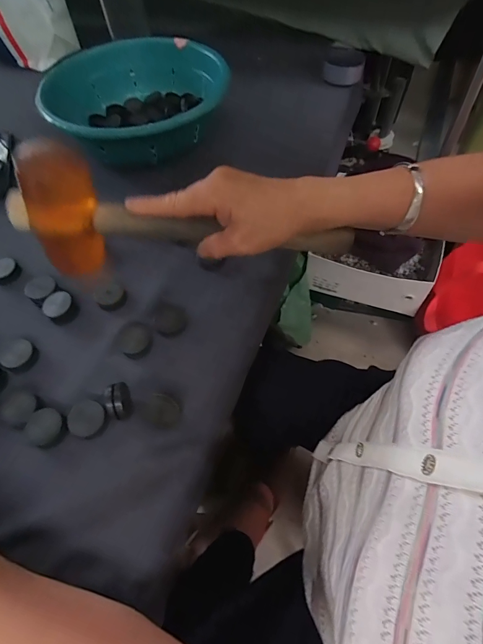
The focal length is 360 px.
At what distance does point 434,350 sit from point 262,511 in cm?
51.0

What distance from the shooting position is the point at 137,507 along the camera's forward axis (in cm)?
29.4

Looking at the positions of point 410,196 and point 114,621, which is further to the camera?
point 410,196

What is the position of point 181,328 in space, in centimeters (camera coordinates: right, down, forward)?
(-6.4, 0.7, 38.9)

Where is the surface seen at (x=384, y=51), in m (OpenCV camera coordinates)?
(0.276, -0.521, 0.695)

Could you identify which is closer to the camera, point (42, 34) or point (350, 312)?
point (42, 34)

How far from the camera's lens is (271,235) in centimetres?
29.3

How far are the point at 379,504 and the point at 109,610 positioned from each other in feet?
0.657

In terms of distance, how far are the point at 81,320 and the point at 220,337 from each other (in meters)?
0.159

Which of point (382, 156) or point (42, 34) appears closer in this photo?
point (42, 34)

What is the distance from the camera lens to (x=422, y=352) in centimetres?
26.7

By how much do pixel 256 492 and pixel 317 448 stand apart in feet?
0.957

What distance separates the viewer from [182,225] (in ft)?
1.048

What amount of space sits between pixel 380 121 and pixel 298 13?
20.46 inches

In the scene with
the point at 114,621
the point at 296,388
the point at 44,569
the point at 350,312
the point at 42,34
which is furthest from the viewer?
the point at 350,312

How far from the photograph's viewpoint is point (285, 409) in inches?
17.20

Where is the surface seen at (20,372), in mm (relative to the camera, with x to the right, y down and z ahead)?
(-226, 52, 369)

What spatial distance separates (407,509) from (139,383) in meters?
0.251

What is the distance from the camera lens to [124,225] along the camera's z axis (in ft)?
1.036

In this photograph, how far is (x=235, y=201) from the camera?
28.3 cm

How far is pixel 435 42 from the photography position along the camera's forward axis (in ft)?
2.191

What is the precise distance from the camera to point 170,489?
0.300 m

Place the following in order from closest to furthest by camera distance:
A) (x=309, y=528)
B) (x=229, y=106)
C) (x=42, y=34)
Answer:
(x=309, y=528)
(x=229, y=106)
(x=42, y=34)
